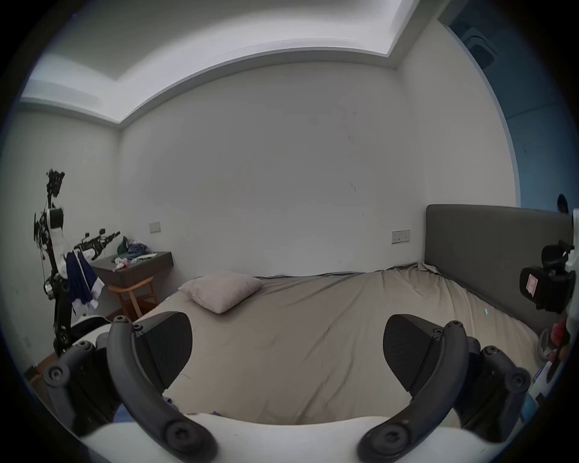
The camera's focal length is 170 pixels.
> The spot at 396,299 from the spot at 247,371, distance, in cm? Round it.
~81 centimetres
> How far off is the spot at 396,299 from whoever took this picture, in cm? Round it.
~78 centimetres
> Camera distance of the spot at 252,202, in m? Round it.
~1.24 metres
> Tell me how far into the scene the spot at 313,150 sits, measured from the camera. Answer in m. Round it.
~1.14 metres
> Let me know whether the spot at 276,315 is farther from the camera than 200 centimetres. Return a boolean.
False
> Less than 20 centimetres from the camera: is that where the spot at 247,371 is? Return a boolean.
False
